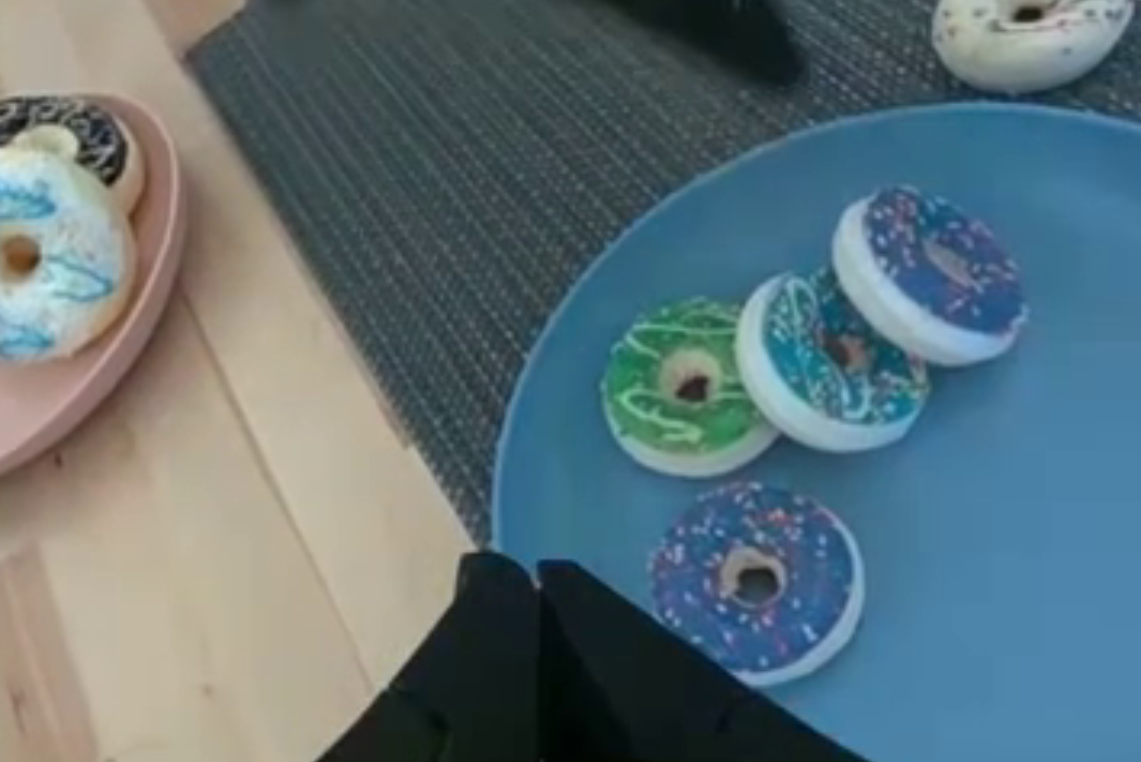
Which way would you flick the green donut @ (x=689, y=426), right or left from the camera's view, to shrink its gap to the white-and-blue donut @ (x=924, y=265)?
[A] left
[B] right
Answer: B
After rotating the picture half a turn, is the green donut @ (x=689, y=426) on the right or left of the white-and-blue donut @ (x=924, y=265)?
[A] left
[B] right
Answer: B
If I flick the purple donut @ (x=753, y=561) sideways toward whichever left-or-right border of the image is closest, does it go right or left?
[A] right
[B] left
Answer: A
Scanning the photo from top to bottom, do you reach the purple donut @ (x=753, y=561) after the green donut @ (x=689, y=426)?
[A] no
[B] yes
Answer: B
